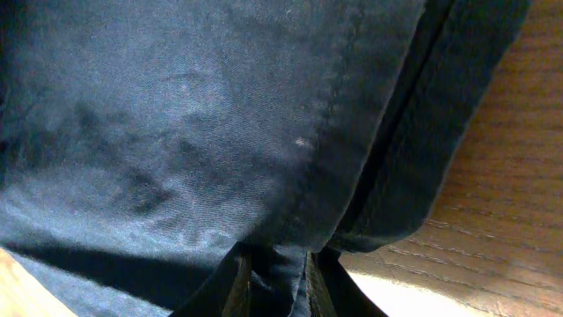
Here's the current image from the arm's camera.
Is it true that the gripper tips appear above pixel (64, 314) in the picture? Yes.
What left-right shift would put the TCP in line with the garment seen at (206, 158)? Left 2.7 centimetres.
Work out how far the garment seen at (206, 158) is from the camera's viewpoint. 10.6 centimetres.
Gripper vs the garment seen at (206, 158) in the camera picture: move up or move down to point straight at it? Up.
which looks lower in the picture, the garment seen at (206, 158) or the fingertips The fingertips.
